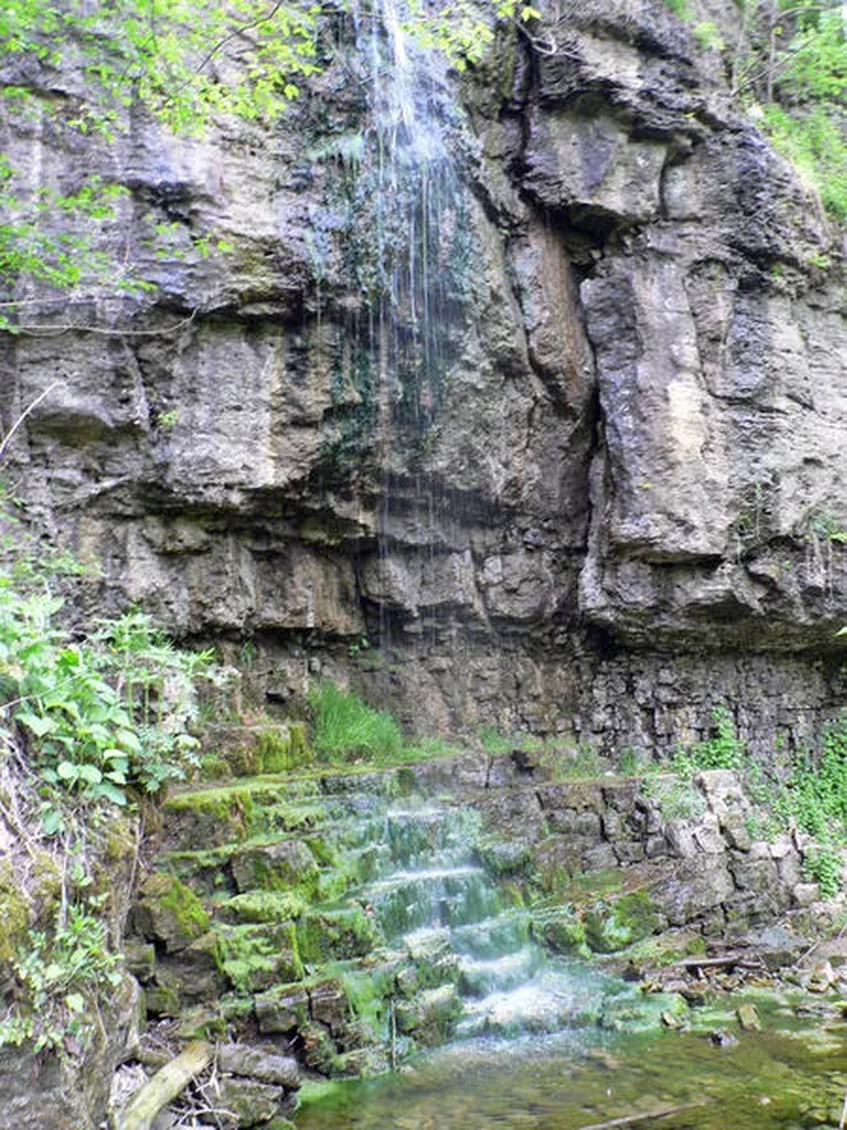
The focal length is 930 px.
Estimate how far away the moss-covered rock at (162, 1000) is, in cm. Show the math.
Opposite edges: (145, 1002), (181, 1002)
Physical size ≈ 19.2 cm
Size in pixels = 181 − 145 = 36 px
Distance from the camera = focal length × physical size ÷ size in pixels = 930 × 19.2 ÷ 36 = 496.0 cm
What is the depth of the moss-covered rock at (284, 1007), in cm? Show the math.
Opposite edges: (254, 1010), (309, 1010)
Physical size ≈ 30.4 cm
Size in pixels = 309 − 254 = 55 px
Distance from the camera = focal length × physical size ÷ size in pixels = 930 × 30.4 ÷ 55 = 514.0 cm
